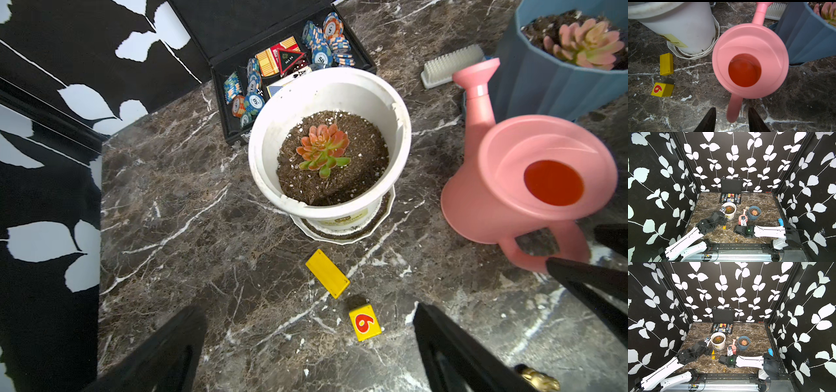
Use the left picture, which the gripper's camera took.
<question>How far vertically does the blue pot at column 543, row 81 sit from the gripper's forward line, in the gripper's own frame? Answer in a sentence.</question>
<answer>On the wrist cam picture, the blue pot at column 543, row 81 is away from where the fingers aim, vertically, by 7.9 centimetres up.</answer>
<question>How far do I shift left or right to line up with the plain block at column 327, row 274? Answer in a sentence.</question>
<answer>The side-to-side move that centers the gripper on the plain block at column 327, row 274 is 2.5 centimetres right.</answer>
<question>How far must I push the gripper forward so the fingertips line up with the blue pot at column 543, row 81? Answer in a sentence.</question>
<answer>The approach depth from the fingertips to the blue pot at column 543, row 81 is about 18.4 centimetres.</answer>
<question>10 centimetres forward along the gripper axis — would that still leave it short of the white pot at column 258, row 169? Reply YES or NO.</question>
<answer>YES</answer>
